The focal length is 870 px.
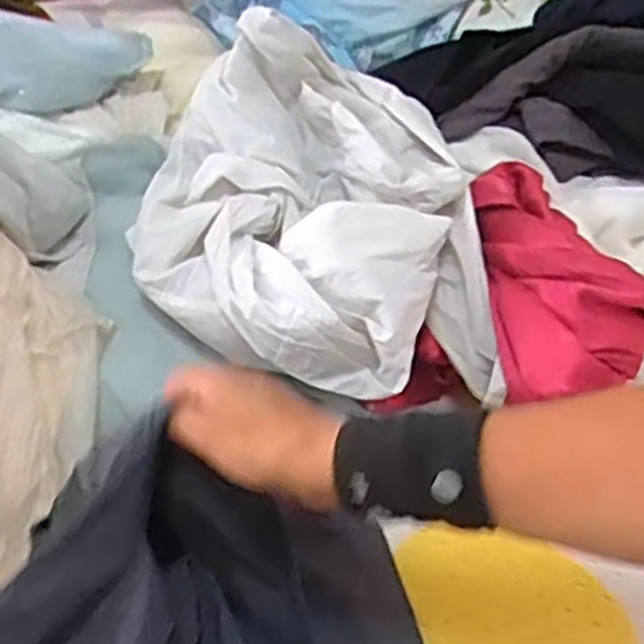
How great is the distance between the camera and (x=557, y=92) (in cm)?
72.2

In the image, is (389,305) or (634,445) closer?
(634,445)

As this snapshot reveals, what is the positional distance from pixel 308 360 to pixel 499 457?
0.688 feet

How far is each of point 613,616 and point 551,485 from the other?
7.70 inches

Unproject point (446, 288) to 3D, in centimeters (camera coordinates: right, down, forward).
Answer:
(8.7, -2.3, 60.9)

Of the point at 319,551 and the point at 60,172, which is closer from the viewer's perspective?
the point at 319,551

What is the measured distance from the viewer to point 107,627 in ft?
1.38

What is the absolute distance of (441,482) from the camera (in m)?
0.36

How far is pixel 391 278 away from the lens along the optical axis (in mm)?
544

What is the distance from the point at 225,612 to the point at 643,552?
22.8cm

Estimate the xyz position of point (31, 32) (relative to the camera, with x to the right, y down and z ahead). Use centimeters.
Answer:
(-24.7, -24.6, 75.2)

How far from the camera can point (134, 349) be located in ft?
2.00

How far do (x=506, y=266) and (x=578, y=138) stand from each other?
16.7 centimetres

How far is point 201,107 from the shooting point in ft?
2.04

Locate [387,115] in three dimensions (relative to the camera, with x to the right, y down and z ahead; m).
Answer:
(0.047, -0.148, 0.630)

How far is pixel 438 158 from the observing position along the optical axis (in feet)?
2.05

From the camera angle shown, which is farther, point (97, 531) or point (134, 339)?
point (134, 339)

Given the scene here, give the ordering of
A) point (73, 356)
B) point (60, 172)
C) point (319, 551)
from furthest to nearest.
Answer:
point (60, 172) > point (73, 356) > point (319, 551)

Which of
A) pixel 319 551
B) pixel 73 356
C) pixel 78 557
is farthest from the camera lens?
pixel 73 356

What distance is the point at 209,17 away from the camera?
1026 millimetres

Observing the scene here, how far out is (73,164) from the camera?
2.323ft

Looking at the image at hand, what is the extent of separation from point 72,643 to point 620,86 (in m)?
0.58

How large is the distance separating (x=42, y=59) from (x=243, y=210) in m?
0.30
